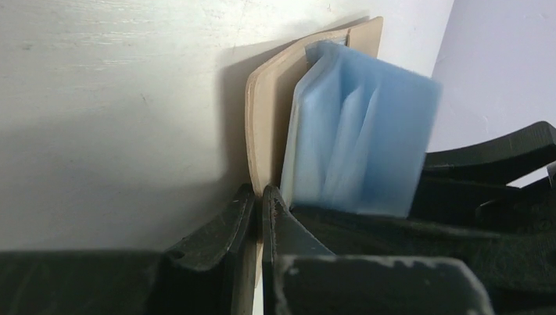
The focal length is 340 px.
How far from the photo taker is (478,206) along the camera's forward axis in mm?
176

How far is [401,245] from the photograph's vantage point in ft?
0.485

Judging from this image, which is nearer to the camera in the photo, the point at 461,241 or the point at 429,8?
the point at 461,241

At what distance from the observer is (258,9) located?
0.124 metres

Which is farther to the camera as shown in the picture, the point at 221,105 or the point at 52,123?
the point at 221,105

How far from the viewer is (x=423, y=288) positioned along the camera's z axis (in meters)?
0.032

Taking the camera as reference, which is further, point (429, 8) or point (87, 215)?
point (429, 8)

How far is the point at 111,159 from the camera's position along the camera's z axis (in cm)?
9.0

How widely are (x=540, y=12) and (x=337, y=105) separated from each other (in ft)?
1.887

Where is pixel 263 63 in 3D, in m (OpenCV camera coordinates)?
(-0.006, -0.038, 0.137)

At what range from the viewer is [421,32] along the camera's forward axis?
409 millimetres

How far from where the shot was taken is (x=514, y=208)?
0.166 m

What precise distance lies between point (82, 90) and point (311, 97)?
0.086 meters

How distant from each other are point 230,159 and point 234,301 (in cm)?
7.9

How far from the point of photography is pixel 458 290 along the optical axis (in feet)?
0.107

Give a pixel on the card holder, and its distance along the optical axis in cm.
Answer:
[262,112], 13.3 cm

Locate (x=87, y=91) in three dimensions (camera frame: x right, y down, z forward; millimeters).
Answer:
(-45, -15, 79)
